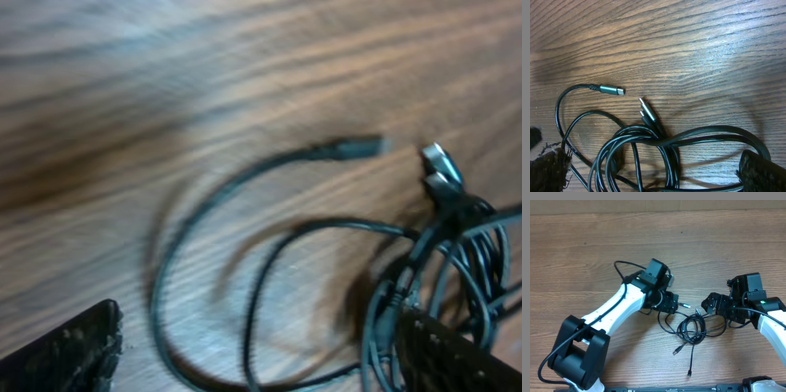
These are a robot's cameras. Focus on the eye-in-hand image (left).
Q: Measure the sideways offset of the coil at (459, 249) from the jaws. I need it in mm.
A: 96 mm right.
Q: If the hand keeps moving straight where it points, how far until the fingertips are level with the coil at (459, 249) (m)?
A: 0.072 m.
